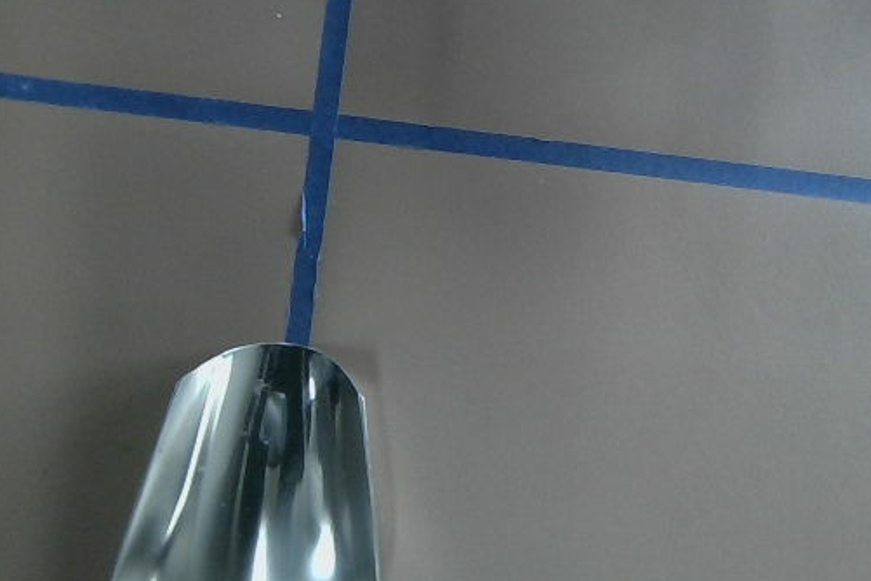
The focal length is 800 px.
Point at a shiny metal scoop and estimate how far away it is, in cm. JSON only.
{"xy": [247, 545], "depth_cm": 29.9}
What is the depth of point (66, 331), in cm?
32.0
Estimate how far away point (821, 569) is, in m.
0.336
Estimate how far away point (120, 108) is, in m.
0.321
